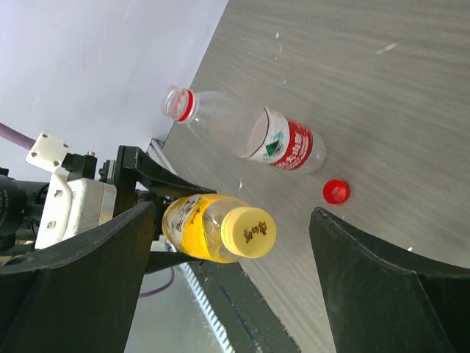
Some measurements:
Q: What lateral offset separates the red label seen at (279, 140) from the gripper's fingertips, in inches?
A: 1.9 in right.
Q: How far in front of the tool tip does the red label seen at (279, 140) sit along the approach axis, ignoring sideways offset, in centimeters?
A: Roughly 15.1 cm.
